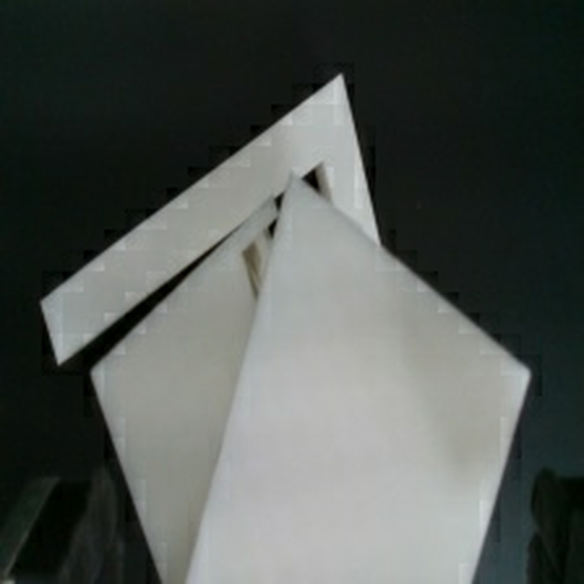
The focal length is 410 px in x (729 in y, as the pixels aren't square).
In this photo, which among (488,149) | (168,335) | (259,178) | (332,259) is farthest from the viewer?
(488,149)

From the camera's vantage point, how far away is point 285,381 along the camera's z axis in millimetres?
87

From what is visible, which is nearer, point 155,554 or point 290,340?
point 290,340

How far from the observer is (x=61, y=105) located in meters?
0.235

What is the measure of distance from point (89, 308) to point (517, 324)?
0.259 m

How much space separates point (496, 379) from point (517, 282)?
206mm

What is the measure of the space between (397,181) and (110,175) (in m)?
0.172

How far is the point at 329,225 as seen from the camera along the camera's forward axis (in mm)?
86

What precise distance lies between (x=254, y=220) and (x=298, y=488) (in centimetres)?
5.0

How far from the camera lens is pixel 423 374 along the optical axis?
90 millimetres

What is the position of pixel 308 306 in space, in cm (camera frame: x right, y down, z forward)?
(0.3, 0.2, 8.7)

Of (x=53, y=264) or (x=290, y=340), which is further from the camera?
(x=53, y=264)

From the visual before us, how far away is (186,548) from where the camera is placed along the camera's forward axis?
118 millimetres

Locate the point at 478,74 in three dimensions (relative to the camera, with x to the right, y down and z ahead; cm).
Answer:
(11.5, -7.6, 26.0)

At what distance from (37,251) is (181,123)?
91mm

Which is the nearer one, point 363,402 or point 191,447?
point 363,402

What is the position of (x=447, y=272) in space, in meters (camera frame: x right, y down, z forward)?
(0.097, -0.005, 0.265)

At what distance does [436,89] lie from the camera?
0.258 metres

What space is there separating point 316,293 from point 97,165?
0.644ft

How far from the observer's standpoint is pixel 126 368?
11.5 centimetres

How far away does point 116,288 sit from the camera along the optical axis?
216 mm

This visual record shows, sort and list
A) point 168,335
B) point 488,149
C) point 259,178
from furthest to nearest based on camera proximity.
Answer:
point 488,149 → point 259,178 → point 168,335

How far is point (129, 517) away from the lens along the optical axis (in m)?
0.249
